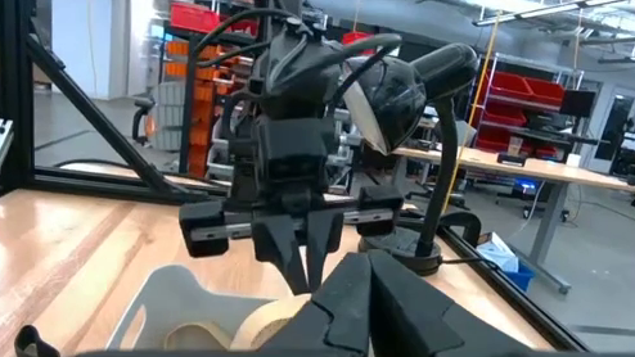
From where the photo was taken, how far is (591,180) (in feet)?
8.29

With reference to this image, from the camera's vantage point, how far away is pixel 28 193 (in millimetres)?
639

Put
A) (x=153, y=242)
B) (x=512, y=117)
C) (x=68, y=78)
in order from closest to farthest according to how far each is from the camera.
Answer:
1. (x=153, y=242)
2. (x=68, y=78)
3. (x=512, y=117)

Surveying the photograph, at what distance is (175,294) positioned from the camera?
33.7cm

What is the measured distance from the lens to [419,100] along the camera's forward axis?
19.37 inches

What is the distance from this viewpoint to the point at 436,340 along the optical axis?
5.9cm

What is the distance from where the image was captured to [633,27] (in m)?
4.79

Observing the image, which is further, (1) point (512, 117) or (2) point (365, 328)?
(1) point (512, 117)

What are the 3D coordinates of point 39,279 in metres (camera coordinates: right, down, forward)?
(-0.285, 0.104, 0.424)

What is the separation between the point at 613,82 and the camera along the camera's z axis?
16.474 feet

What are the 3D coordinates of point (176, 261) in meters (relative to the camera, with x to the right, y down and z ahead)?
(-0.173, 0.102, 0.510)

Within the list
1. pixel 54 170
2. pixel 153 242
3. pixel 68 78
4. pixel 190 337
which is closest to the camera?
pixel 190 337

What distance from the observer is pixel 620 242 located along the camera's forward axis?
3.94 m

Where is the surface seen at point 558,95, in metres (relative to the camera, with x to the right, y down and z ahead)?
(2.171, -0.745, 3.713)

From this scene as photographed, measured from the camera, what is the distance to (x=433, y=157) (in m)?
2.41

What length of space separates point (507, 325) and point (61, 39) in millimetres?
5420

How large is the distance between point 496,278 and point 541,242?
258.1 cm

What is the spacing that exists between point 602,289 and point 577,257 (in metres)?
0.58

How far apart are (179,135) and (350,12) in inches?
121.11

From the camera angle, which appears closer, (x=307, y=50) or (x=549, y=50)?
(x=307, y=50)

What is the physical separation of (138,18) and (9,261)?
16.757 ft

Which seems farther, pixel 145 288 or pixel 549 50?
pixel 549 50

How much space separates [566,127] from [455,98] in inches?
152.26
